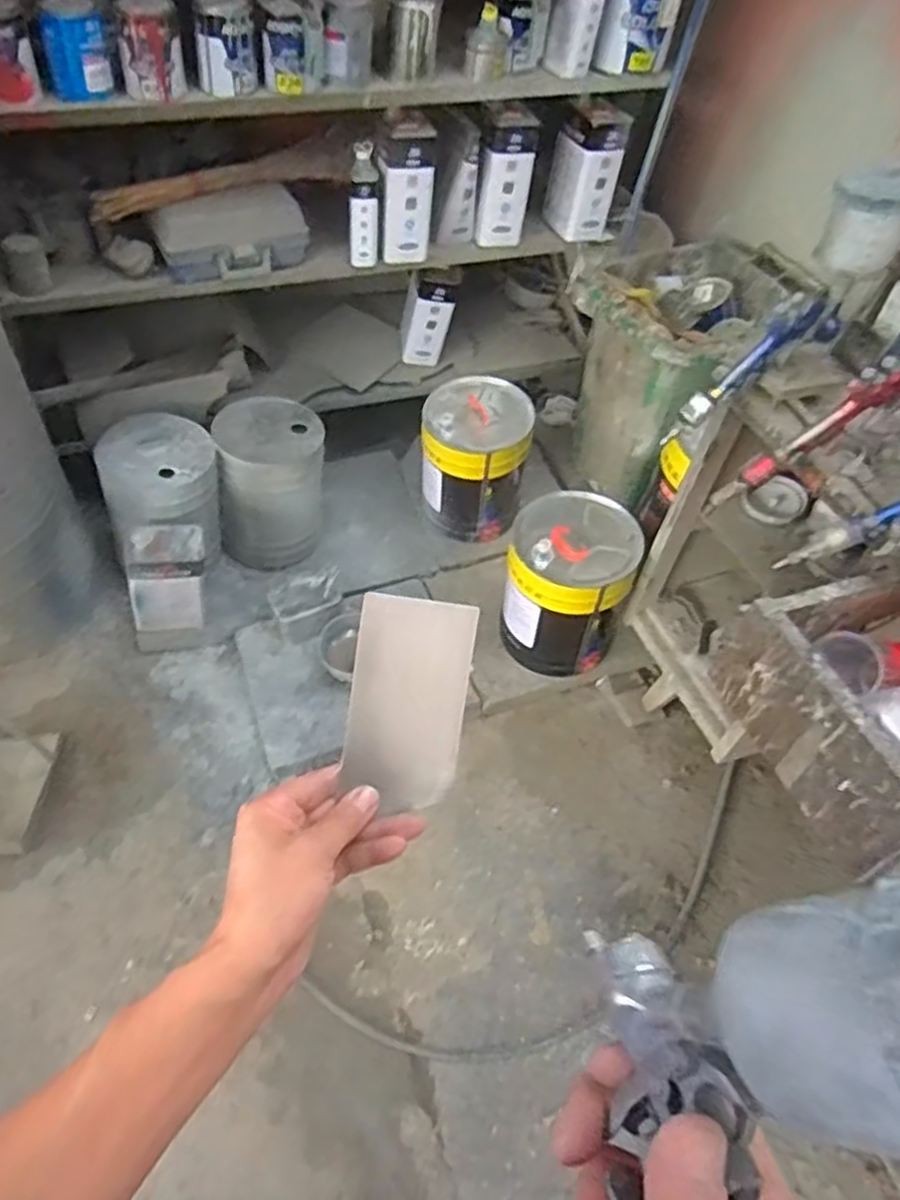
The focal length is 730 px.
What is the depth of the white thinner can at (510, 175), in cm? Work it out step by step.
Edges: (512, 102), (501, 247)
True size ~ 33.3 cm
Apparent size = sqrt((512 - 501)**2 + (247 - 102)**2) = 145 px
Depth = focal length * true size / apparent size = 730 * 33.3 / 145 = 167.6 cm
